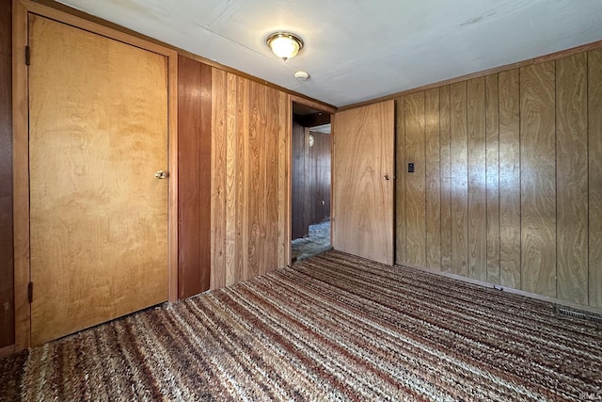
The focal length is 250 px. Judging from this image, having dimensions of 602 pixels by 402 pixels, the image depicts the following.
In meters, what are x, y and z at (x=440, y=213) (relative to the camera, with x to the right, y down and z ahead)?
(1.58, 0.14, 2.80)

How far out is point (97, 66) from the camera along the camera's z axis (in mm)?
1691

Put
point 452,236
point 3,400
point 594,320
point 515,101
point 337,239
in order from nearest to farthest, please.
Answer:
point 3,400 → point 594,320 → point 515,101 → point 452,236 → point 337,239

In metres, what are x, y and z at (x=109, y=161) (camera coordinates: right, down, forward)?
(-1.36, -0.28, 1.76)

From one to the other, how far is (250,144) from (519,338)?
2.66 m

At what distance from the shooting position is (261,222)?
2740 millimetres

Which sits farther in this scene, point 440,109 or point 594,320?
point 440,109

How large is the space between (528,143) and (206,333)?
3.10 m

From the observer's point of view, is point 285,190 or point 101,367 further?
point 285,190

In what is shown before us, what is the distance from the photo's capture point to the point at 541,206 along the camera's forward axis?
220 cm

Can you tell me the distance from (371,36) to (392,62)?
535 mm

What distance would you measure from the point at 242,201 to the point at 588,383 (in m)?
2.62

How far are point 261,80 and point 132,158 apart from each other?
1.51 m

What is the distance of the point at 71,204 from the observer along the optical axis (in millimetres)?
1626

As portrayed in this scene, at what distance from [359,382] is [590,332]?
1758mm

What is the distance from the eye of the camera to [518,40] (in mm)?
1902

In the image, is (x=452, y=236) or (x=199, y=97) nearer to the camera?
(x=199, y=97)

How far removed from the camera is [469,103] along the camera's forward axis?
2.55m

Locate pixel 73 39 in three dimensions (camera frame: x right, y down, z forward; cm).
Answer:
(-147, -105, 160)

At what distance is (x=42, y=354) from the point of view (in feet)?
4.81

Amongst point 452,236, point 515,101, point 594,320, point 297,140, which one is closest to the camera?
point 594,320

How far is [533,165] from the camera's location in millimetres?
2227

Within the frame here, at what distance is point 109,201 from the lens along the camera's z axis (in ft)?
5.81
